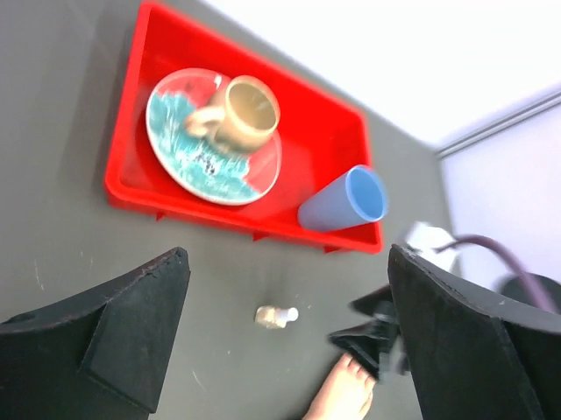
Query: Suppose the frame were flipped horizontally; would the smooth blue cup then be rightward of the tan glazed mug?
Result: No.
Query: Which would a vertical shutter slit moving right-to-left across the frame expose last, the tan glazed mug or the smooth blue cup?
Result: The tan glazed mug.
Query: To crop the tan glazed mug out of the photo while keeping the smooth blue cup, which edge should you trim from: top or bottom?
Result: Top.
